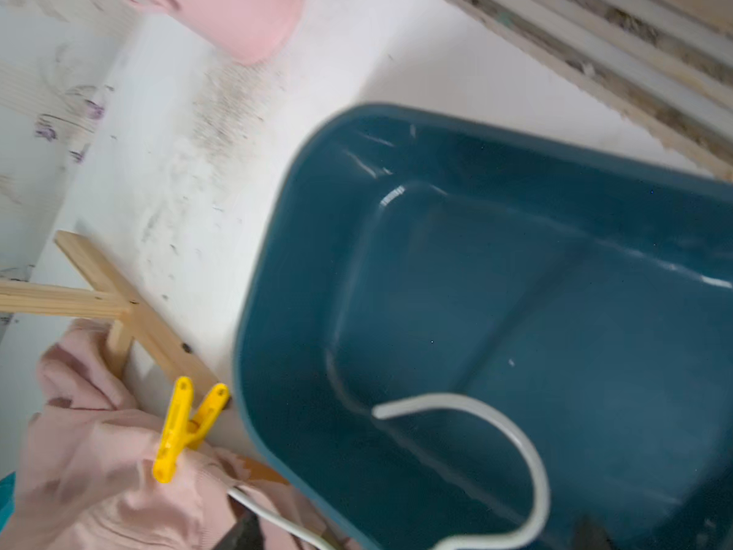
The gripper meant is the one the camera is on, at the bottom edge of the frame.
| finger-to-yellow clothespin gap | 19.3 centimeters |
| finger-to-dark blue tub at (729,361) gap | 14.7 centimeters |
